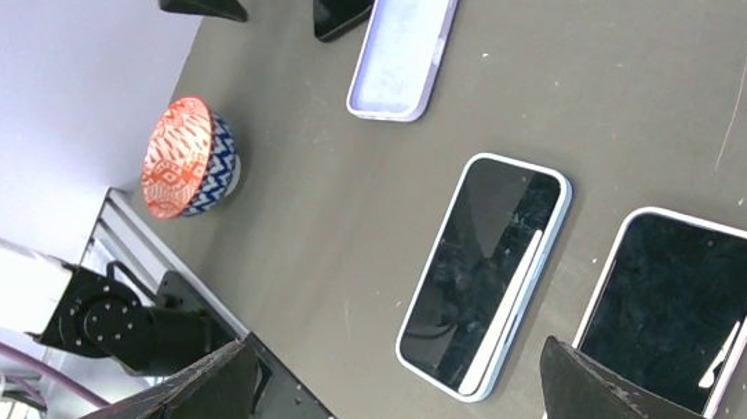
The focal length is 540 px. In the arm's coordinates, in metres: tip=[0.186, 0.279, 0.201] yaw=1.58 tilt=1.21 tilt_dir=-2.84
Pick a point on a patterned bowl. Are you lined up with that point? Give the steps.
Patterned bowl: pixel (193, 163)
Where the gripper would land, going straight down: (604, 381)
Error right in the image ≈ -0.344 m
Error up in the image ≈ 0.205 m
Image right, in the arm's axes = (cos(yaw), sin(yaw)) = (cos(1.58), sin(1.58)) = (-0.009, 1.000)
Image up, in the arm's axes = (-sin(yaw), cos(yaw)) = (-1.000, -0.009)
Move = error right × image right + error up × image up = -0.344 × (-0.009, 1.000) + 0.205 × (-1.000, -0.009) = (-0.202, -0.346) m
New position = tip + move = (0.186, 0.279) + (-0.202, -0.346) = (-0.016, -0.067) m
Length of the move = √((-0.202)² + (-0.346)²) = 0.401 m
Lined up (within 0.02 m)? 0.401 ≥ 0.02, so no
